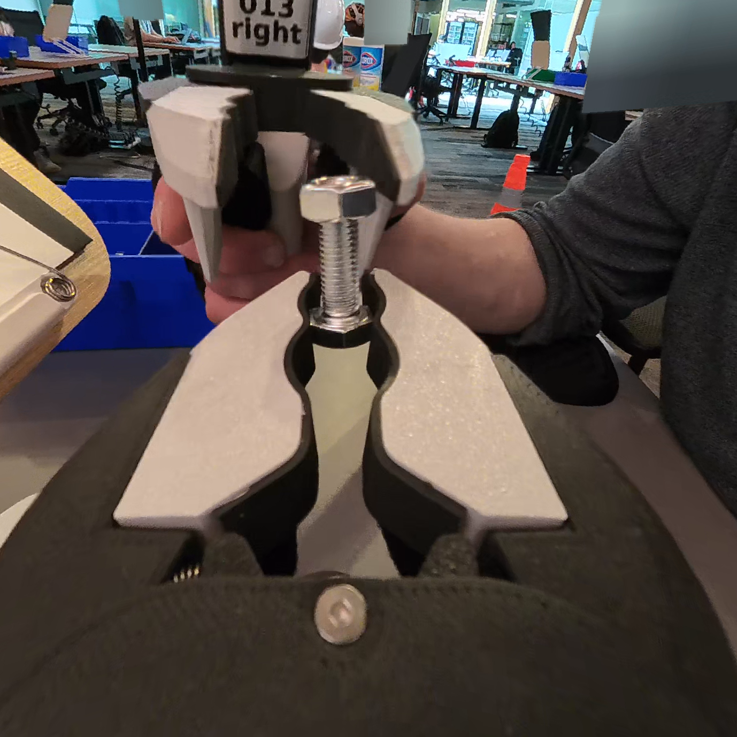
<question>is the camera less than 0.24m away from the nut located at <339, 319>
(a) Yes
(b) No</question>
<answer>(a)</answer>
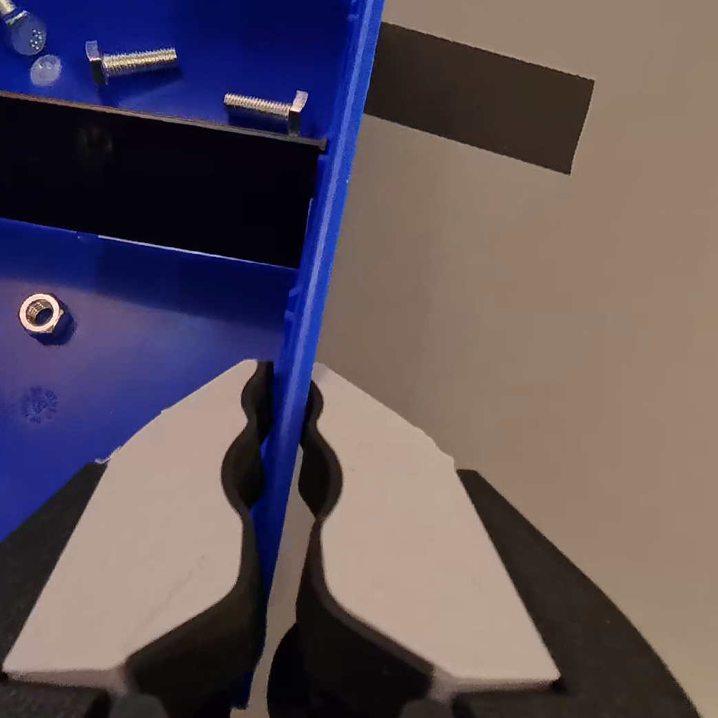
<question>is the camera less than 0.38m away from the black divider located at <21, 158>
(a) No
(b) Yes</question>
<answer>(b)</answer>
